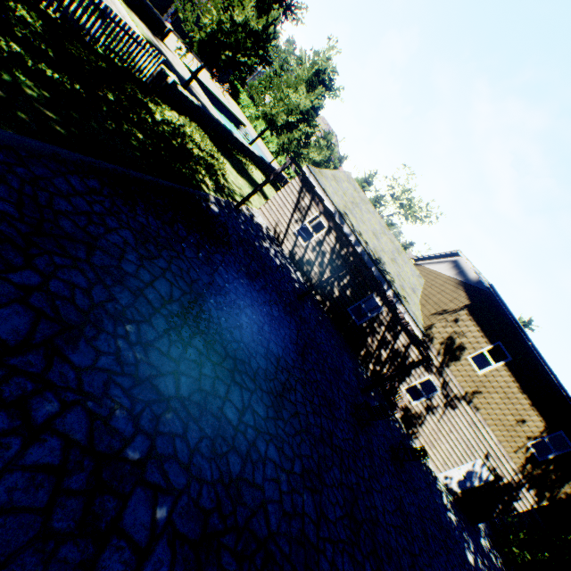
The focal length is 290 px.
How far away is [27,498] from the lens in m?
2.47

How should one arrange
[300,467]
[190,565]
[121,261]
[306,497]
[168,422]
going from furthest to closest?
[300,467], [306,497], [121,261], [168,422], [190,565]

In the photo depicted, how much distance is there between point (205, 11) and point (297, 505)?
59.0 ft

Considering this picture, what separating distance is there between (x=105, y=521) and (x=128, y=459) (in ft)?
1.91

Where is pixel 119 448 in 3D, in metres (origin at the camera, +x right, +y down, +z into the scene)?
(-1.92, 1.88, 3.29)

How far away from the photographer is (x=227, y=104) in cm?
3312

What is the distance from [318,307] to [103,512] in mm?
12216

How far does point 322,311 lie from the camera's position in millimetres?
14570

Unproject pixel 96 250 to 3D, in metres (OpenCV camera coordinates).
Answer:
(-3.10, -0.58, 4.69)

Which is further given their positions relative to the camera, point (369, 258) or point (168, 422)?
point (369, 258)

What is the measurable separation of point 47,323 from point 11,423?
1.16 metres

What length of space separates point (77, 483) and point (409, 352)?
14.4 meters

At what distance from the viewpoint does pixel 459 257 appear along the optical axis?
22.6 meters

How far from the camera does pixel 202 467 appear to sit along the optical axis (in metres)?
4.02

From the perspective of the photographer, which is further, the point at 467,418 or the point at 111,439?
the point at 467,418

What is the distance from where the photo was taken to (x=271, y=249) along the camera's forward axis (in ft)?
43.9

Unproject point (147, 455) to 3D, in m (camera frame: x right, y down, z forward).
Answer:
(-1.69, 2.09, 3.50)

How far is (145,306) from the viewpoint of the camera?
487 centimetres

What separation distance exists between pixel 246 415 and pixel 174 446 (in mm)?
1745

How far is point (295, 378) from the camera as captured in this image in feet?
26.0

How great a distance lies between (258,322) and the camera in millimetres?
7984

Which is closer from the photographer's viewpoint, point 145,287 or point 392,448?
point 145,287

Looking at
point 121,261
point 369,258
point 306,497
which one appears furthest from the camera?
point 369,258
